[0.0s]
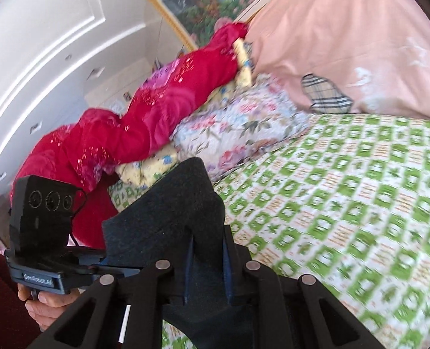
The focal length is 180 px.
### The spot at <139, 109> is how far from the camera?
59.7 centimeters

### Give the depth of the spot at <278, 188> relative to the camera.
39.1 centimeters

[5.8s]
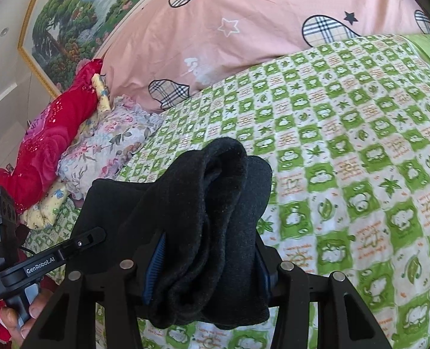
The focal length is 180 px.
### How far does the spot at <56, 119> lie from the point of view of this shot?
46.1 centimeters

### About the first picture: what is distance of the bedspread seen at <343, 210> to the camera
25.0 centimeters

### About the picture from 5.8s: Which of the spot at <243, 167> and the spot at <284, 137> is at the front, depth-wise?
the spot at <243, 167>

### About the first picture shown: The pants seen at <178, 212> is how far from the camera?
11.5 centimeters

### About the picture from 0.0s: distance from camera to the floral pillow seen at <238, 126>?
55.1 centimeters

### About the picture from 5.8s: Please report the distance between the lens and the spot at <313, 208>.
18.3 centimeters

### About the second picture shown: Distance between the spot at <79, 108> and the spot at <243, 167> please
72.8 centimeters

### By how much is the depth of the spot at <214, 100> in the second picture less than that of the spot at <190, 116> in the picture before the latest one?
10.5 centimeters

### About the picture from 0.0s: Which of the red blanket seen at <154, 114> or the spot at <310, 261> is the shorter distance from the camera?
the spot at <310, 261>

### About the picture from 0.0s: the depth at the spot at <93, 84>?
212.2 centimeters

